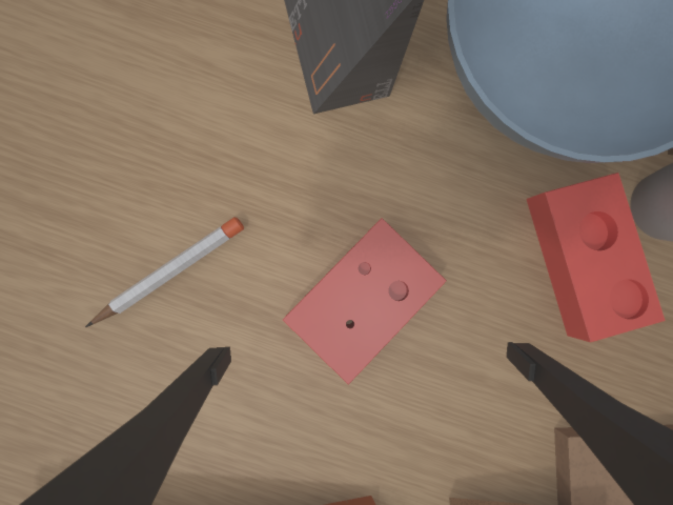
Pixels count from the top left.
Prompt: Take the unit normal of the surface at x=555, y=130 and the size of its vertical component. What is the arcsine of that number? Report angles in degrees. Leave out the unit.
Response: 60

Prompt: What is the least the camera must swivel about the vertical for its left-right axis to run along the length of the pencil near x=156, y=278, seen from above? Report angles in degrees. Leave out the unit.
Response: 35

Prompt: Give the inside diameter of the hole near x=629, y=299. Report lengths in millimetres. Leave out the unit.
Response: 23

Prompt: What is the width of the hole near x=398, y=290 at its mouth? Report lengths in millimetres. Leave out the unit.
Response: 11

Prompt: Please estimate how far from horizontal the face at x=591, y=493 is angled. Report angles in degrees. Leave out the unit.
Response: 0

